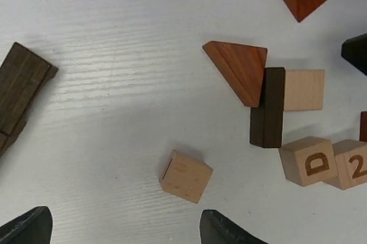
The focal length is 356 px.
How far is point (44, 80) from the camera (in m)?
0.249
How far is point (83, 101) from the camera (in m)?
0.278
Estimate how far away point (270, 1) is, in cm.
27.0
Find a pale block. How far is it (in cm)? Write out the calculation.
Position in the image: (303, 89)
Edges: (303, 110), (305, 69)
Apparent size = √((305 − 303)² + (110 − 69)²) = 41 px
Real size ≈ 2.9 cm
Depth = focal length × real size / apparent size = 356 × 2.9 / 41 = 25.2 cm
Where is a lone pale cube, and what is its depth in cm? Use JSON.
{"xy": [185, 176], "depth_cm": 26.4}
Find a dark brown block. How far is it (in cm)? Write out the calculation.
Position in the image: (270, 106)
Edges: (264, 148), (269, 67)
Apparent size = √((269 − 264)² + (148 − 67)²) = 81 px
Real size ≈ 5.8 cm
Depth = focal length × real size / apparent size = 356 × 5.8 / 81 = 25.5 cm
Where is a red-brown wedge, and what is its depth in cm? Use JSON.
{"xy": [237, 68], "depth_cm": 25.0}
